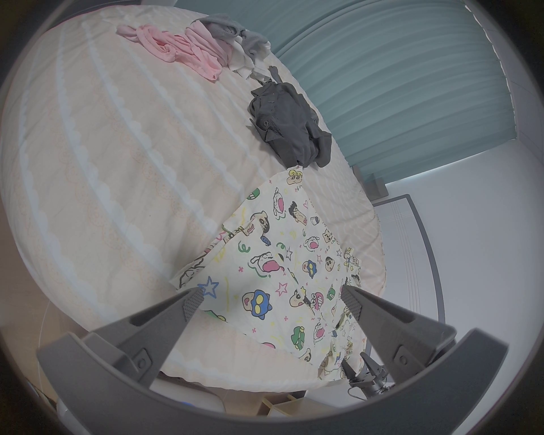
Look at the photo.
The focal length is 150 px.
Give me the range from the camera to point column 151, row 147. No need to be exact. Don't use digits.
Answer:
Six inches.
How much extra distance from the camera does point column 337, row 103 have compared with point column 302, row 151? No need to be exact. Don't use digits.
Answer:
Thirty inches.
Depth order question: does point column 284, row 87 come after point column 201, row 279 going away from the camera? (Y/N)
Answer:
Y.
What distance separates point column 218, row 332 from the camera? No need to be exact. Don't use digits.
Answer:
Six inches.
